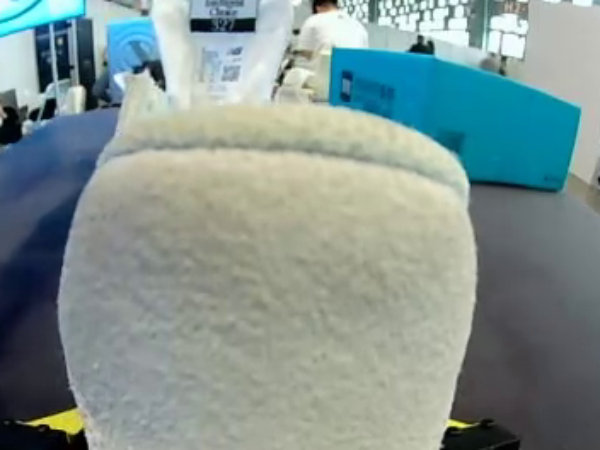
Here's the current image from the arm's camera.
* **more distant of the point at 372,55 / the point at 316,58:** The point at 316,58.
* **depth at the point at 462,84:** 0.4 meters.
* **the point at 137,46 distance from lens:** 2.3 meters.
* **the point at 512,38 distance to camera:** 4.6 meters.
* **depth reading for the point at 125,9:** 4.4 meters.
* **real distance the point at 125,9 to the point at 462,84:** 5.9 meters.
